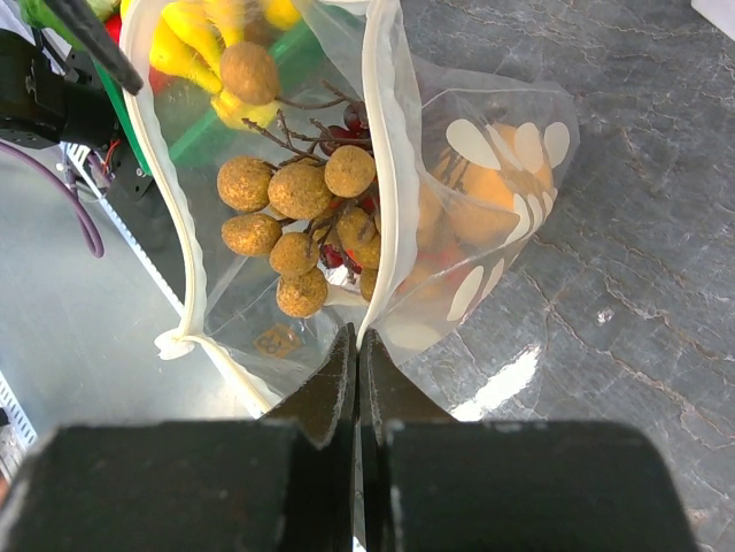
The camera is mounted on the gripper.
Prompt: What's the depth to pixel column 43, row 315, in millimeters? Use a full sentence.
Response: From the viewpoint of this photo, pixel column 43, row 315 is 593 mm away.

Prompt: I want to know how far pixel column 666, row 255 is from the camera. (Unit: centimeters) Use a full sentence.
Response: The distance from the camera to pixel column 666, row 255 is 29.4 cm.

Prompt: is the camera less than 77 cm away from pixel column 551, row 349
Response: yes

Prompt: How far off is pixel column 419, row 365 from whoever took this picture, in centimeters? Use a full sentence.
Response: In camera coordinates, pixel column 419, row 365 has a depth of 37.5 cm.

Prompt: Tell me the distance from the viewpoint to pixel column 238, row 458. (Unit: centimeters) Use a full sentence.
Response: Pixel column 238, row 458 is at a depth of 3.2 cm.

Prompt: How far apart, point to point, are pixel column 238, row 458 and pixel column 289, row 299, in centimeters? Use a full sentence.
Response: Measured point to point, pixel column 238, row 458 and pixel column 289, row 299 are 18.1 cm apart.

